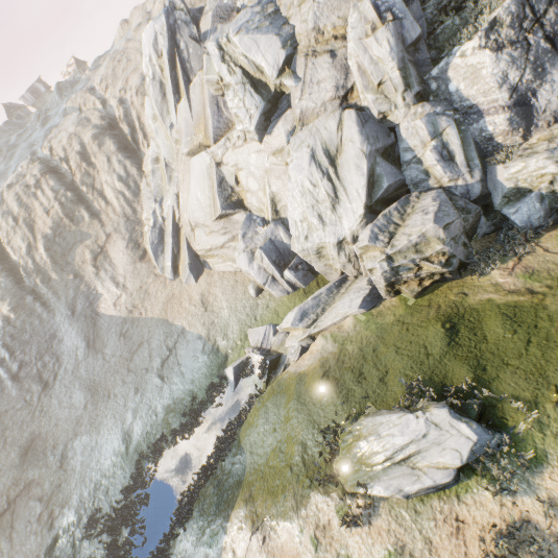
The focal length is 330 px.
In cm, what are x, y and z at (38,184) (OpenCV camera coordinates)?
(-2493, -973, 3496)

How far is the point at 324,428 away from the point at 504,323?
19.2 ft

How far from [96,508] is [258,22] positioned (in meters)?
25.0

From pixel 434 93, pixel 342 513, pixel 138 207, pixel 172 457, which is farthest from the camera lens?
pixel 138 207

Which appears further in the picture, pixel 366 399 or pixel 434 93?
pixel 434 93

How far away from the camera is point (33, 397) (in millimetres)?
23474

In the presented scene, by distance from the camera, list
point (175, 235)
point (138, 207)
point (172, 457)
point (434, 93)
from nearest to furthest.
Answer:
point (434, 93), point (172, 457), point (175, 235), point (138, 207)

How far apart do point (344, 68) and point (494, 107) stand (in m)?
5.97

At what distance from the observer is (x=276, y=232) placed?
17295 millimetres

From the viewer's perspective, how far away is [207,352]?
732 inches

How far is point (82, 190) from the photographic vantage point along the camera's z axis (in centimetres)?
3236

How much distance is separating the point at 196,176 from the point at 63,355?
16.9 meters

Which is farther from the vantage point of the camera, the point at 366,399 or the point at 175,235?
the point at 175,235

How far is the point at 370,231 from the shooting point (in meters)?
11.7

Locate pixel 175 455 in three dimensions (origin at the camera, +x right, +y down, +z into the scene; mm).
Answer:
(-5041, 8638, 15920)

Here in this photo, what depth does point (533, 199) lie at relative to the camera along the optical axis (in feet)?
32.5

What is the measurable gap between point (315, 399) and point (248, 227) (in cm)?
1041

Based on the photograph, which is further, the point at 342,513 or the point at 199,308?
the point at 199,308

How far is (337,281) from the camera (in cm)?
1476

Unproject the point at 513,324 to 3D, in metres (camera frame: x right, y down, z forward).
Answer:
(6.21, 1.23, 8.79)

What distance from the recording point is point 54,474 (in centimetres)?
1943

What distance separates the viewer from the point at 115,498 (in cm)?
1649

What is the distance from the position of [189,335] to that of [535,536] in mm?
17581
